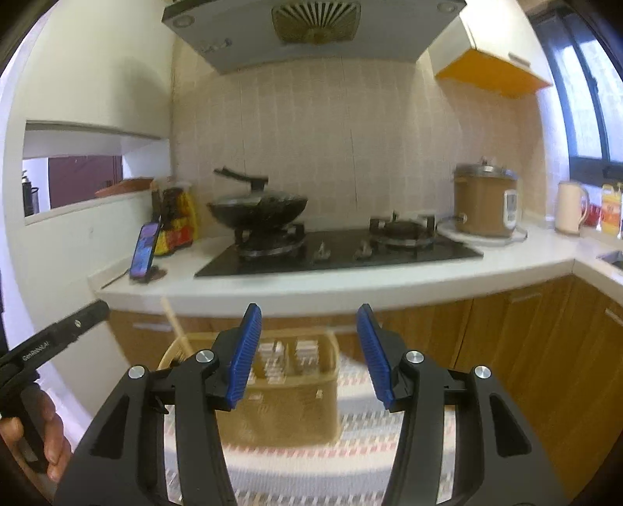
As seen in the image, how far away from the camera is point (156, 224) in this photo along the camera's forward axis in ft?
1.812

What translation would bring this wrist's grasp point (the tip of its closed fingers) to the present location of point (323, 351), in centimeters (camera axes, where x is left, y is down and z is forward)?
(-1.3, 7.1, 12.0)

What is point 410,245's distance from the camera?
2.040 feet

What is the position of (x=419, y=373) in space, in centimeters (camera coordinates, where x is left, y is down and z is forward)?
(-3.7, 4.0, 6.8)

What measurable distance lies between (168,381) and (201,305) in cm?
43.0

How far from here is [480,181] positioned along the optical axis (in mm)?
608

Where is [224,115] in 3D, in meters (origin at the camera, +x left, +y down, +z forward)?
(0.369, -0.595, 0.863)

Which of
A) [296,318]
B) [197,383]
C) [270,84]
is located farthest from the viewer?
[270,84]

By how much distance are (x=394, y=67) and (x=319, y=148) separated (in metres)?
0.527

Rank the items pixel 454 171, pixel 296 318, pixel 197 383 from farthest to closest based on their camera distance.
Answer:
pixel 454 171, pixel 296 318, pixel 197 383

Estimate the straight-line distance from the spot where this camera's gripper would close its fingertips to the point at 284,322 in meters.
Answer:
0.347

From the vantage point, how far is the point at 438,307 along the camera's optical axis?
446 mm

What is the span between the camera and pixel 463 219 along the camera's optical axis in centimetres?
70.1

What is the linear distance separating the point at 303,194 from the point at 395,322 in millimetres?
661

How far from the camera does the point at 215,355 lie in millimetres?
76

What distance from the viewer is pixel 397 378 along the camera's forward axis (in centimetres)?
7.0

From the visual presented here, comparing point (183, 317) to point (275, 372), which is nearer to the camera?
point (275, 372)

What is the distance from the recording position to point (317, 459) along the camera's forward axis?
0.215 meters

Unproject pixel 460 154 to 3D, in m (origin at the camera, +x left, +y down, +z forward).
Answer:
(-0.673, -0.446, 0.863)

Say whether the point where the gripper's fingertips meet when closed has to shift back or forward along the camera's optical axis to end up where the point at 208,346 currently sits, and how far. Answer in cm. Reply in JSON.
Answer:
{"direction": "forward", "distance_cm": 12.2}

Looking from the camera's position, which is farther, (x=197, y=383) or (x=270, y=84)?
(x=270, y=84)

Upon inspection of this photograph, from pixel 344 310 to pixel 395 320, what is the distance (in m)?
0.115

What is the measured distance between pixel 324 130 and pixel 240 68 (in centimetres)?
49.3

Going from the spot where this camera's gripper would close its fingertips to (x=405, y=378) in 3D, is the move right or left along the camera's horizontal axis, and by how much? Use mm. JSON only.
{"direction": "right", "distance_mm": 31}

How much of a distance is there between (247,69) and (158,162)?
1.915 ft

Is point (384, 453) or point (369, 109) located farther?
point (369, 109)

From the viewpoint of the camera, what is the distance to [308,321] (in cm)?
45.4
